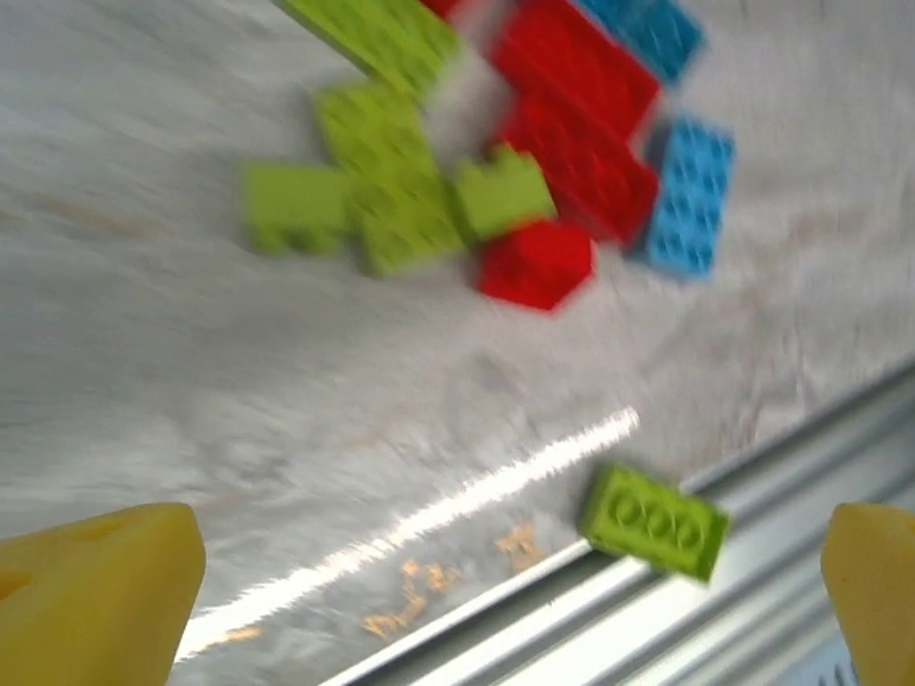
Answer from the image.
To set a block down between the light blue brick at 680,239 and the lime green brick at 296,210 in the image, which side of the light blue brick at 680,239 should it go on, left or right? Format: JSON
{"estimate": "left"}
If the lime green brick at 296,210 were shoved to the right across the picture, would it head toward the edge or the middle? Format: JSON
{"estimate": "the middle"}
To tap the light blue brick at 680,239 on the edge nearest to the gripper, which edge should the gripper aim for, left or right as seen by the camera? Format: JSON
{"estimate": "left"}
